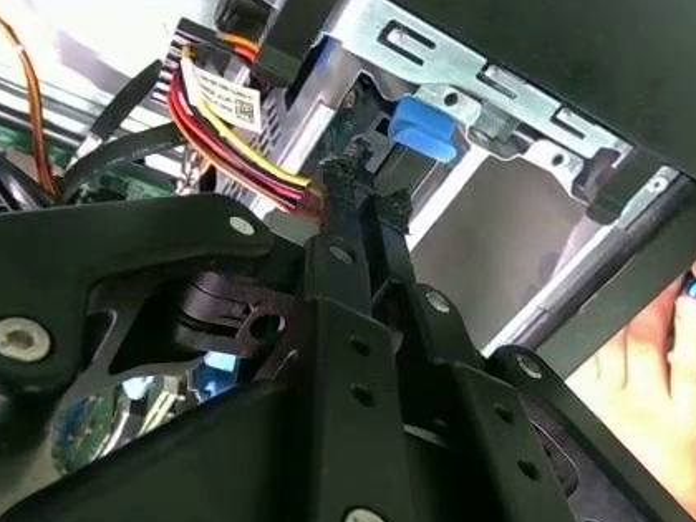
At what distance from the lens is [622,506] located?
0.328 feet

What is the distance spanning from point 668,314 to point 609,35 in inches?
12.47

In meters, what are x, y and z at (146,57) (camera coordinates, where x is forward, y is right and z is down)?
(0.291, -0.091, -0.092)

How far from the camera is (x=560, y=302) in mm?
190

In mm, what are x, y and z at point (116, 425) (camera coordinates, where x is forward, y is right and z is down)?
(319, -115, 82)

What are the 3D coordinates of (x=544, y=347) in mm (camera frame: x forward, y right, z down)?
(194, 56, 25)

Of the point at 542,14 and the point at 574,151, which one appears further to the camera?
the point at 574,151

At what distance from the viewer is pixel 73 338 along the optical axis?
0.07 metres

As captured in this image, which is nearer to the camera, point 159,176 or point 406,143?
point 406,143

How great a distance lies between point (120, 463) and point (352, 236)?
7.1 cm

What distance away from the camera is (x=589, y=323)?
0.623ft

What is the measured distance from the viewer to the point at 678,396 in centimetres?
42.0

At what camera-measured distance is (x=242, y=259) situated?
0.10 metres

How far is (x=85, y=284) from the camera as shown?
0.261 feet

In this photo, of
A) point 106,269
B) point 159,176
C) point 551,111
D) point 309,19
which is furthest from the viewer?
point 159,176

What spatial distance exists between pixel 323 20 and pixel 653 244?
0.344ft

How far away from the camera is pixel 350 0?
0.13m

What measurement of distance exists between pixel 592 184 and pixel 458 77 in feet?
0.17

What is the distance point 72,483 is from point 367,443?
32mm

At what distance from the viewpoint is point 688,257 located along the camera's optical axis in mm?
179

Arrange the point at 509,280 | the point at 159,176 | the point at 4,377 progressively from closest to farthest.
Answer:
the point at 4,377, the point at 509,280, the point at 159,176

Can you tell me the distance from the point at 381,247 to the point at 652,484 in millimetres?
65
